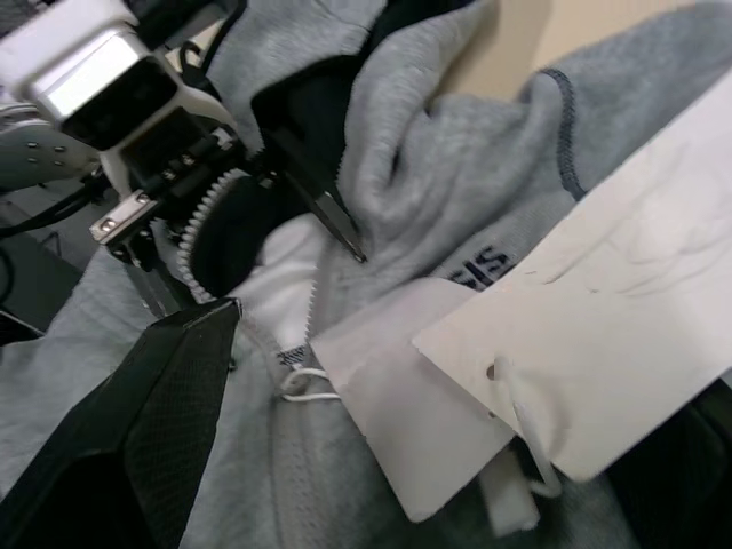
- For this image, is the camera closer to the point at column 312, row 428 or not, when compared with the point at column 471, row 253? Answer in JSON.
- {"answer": true}
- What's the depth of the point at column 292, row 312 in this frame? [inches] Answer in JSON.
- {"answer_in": 6.8}
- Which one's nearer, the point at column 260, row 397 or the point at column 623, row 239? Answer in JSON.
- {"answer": "point at column 623, row 239"}
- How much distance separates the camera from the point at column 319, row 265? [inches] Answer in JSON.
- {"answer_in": 7.1}
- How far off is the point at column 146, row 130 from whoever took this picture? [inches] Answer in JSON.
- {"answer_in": 6.3}
